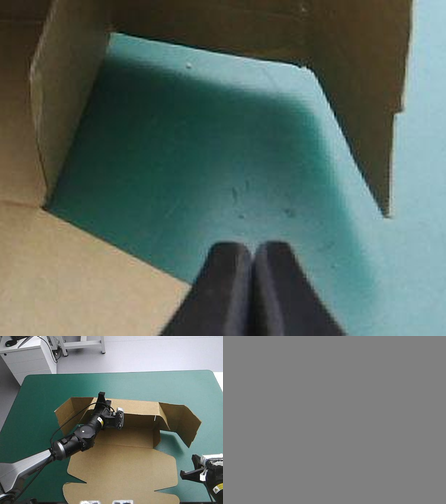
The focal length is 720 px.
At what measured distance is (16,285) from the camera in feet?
0.954

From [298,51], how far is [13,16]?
0.150 m

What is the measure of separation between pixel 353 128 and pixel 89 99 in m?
0.129

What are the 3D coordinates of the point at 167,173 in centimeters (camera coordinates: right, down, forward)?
(-2.4, 0.2, 32.0)

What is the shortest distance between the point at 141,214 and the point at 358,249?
0.092 metres

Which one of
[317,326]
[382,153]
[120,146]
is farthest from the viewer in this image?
[120,146]

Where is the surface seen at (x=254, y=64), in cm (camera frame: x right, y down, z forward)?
(1.6, -5.1, 35.4)

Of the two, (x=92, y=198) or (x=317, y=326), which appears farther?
(x=92, y=198)

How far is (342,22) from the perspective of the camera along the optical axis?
26.5cm

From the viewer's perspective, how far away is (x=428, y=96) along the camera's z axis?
0.336 m

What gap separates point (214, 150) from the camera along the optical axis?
32.6 centimetres

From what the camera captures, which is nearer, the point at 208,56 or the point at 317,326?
the point at 317,326

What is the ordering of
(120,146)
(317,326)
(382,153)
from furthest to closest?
(120,146), (382,153), (317,326)

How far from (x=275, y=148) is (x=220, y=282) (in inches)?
8.82

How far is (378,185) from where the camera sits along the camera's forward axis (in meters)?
0.290

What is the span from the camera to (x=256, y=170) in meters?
0.319

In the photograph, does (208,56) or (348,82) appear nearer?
(348,82)

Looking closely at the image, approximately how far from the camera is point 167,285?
0.949 ft

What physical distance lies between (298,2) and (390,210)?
0.095 metres

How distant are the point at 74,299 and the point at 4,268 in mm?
32

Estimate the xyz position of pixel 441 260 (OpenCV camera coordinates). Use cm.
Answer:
(8.7, 3.7, 29.1)

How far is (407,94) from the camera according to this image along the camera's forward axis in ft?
1.110

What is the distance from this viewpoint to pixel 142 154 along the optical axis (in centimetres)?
32.7
